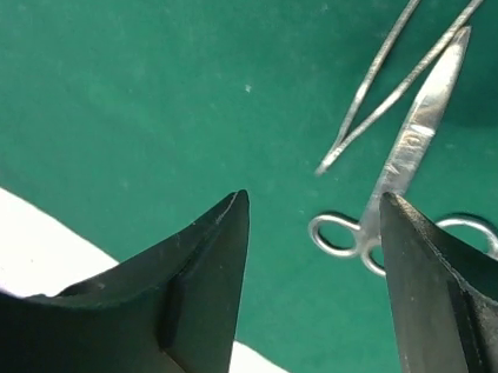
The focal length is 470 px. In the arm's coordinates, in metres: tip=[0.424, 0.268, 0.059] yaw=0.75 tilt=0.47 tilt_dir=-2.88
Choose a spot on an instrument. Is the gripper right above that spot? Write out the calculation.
Instrument: at (427, 111)
Going straight down, the gripper lands at: (360, 131)
Offset right in the image ≈ 0.024 m
Offset up in the image ≈ 0.016 m
Image right, in the arm's axes = (cos(yaw), sin(yaw)) = (cos(0.75), sin(0.75)) = (0.732, 0.682)
Image up, in the arm's axes = (-sin(yaw), cos(yaw)) = (-0.682, 0.732)
Move = offset right × image right + offset up × image up = 0.024 × (0.732, 0.682) + 0.016 × (-0.682, 0.732) = (0.007, 0.028) m
New position = tip + move = (0.424, 0.268) + (0.007, 0.028) = (0.431, 0.296) m
Distance to move = √(0.007² + 0.028²) = 0.029 m
Lined up (within 0.02 m)? 0.029 ≥ 0.02, so no
